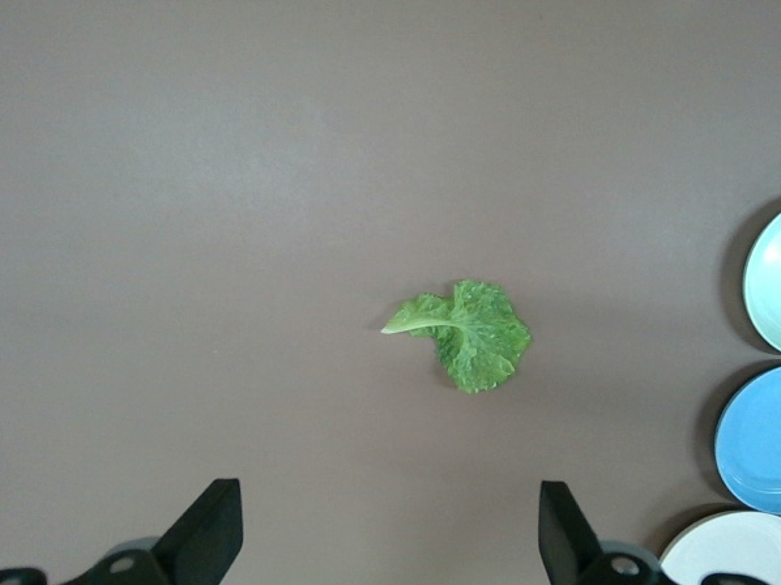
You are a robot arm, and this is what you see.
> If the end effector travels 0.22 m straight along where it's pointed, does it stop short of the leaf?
yes
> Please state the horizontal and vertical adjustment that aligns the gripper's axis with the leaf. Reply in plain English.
0.077 m right and 0.004 m up, roughly.
